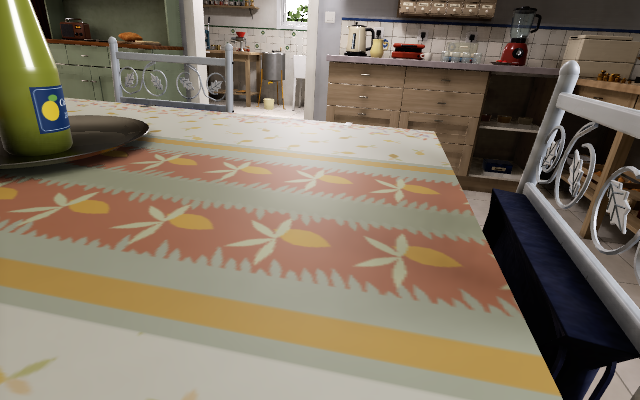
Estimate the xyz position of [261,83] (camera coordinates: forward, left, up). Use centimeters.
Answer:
(599.7, 97.6, 194.3)

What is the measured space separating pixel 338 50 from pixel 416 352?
322.6cm

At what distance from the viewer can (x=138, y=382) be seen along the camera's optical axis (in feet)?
0.583

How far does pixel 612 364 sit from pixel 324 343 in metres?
0.228

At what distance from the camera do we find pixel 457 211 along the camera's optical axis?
1.315ft

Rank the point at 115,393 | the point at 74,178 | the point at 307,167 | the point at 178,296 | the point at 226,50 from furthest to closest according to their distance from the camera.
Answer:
the point at 226,50 > the point at 307,167 > the point at 74,178 > the point at 178,296 > the point at 115,393

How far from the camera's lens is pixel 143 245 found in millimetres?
297

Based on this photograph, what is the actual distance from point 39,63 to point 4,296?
36.8cm

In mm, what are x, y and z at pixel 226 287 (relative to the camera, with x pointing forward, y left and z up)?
(252, 65, -61)

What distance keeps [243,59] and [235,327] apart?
6180 mm

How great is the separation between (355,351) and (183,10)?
3.760m

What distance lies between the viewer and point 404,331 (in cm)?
22.1

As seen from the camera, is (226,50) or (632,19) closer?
(226,50)

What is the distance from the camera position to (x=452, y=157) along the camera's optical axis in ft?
8.799

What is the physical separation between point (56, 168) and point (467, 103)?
2551mm

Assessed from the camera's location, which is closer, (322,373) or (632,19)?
(322,373)

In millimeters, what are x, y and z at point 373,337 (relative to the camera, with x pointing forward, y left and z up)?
(215, -32, -82)

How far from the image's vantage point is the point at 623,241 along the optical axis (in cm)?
210.1

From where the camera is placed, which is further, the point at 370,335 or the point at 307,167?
the point at 307,167

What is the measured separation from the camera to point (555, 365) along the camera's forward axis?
0.279 metres

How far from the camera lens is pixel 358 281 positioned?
267 mm

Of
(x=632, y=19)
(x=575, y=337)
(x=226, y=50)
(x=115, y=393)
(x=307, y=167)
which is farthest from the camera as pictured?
(x=632, y=19)

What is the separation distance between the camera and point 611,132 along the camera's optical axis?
2835 millimetres
